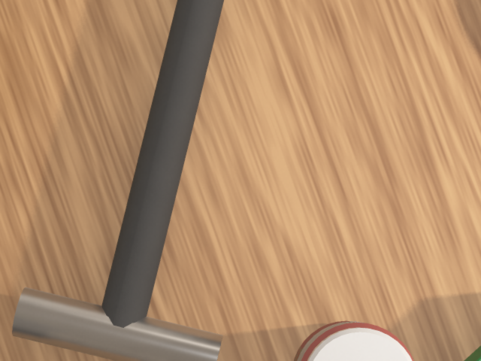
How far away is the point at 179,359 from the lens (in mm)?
822

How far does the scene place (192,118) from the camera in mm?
840

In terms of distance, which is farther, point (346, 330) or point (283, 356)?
point (283, 356)

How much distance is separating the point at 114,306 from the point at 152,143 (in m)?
0.09

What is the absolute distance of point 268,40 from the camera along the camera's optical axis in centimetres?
86.1

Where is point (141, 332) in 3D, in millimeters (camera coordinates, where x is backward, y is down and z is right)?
(-823, 81, -52)

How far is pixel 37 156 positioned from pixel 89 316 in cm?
9.6

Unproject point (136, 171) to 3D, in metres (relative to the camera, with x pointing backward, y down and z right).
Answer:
(-0.837, -0.005, -0.056)

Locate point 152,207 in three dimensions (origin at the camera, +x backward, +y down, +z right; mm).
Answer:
(-828, 14, -47)

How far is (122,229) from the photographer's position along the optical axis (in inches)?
32.84

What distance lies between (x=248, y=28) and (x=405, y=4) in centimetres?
8.9

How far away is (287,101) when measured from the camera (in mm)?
859

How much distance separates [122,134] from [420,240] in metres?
0.17

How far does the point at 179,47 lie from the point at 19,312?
0.17m

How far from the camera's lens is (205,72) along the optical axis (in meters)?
0.84

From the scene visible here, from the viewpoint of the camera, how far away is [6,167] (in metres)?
0.86

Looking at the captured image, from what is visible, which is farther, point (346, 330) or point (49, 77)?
point (49, 77)

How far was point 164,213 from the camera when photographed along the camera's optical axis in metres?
0.83

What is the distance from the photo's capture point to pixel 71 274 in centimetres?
85.1

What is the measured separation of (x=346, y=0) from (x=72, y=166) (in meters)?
0.18
